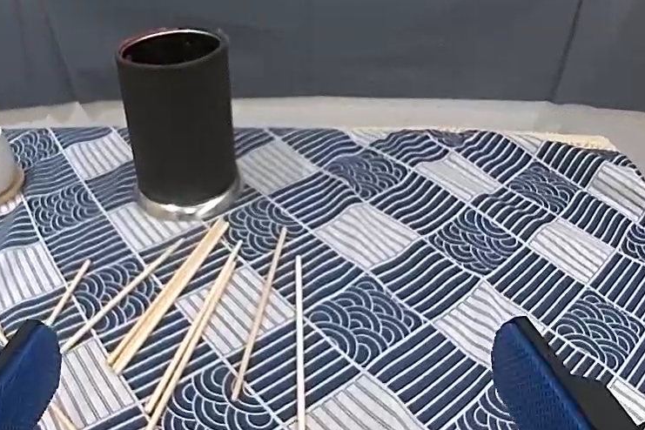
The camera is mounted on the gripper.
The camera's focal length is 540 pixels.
[request] Estimate the camera's range to the black cylindrical holder. I need it in cm. Round it. Number only.
[reply] 46
[request] Estimate the camera's range to the pale chopstick seen at x=263, y=300. I need it in cm. Round it. Number only.
[reply] 44
[request] Let's figure out how wide the black cylindrical holder is. I need it in cm. Round it. Number only.
[reply] 10
[request] What would the black cylindrical holder measure tip to tip? I need it in cm. Round it. Number only.
[reply] 19
[request] How far is the black cylindrical holder seen at x=176, y=83 away from the pale chopstick seen at x=263, y=300? I need it in cm. Round it. Number only.
[reply] 20
